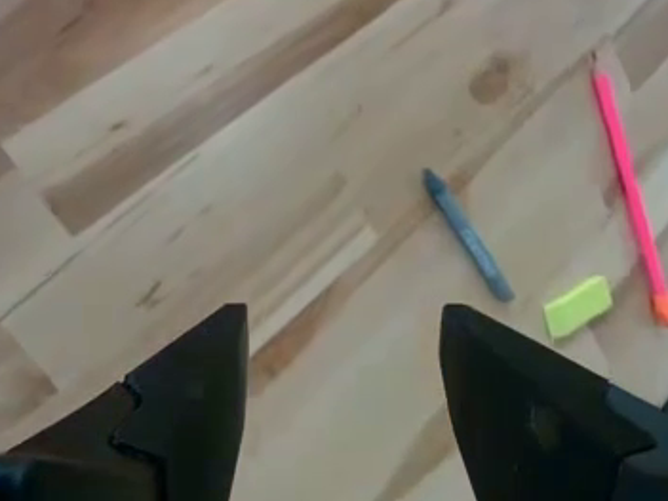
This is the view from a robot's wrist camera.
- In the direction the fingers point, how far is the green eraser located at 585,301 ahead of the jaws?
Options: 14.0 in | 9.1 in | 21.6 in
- 9.1 in
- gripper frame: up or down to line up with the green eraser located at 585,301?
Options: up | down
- down
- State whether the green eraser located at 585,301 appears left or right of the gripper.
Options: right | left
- right
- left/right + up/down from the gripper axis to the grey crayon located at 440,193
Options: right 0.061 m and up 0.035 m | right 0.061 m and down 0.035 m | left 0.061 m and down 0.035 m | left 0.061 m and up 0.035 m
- right 0.061 m and down 0.035 m
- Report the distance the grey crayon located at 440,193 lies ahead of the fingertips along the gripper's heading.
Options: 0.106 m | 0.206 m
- 0.206 m
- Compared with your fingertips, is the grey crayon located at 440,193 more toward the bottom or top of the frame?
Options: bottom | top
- top
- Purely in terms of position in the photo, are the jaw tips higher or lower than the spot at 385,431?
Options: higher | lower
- higher
